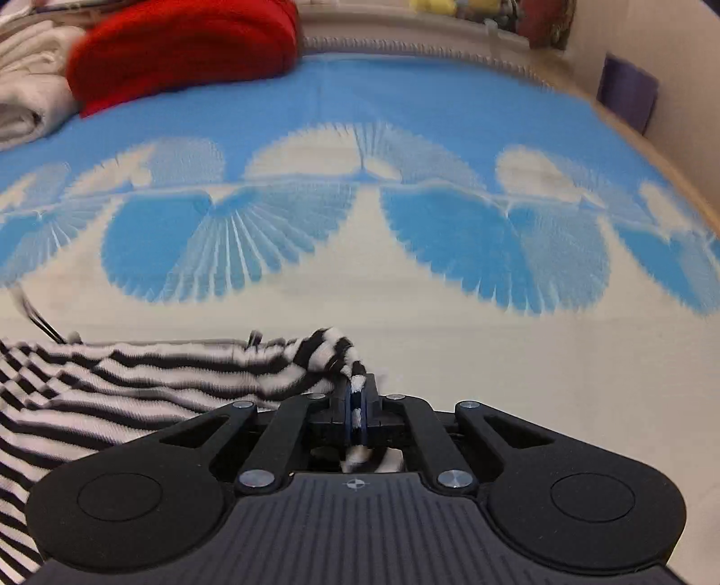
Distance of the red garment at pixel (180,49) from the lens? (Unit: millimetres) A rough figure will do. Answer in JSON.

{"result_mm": 479}

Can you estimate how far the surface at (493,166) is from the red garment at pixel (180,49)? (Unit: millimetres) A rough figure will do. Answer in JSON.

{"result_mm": 660}

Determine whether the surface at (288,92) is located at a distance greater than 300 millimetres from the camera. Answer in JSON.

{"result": true}

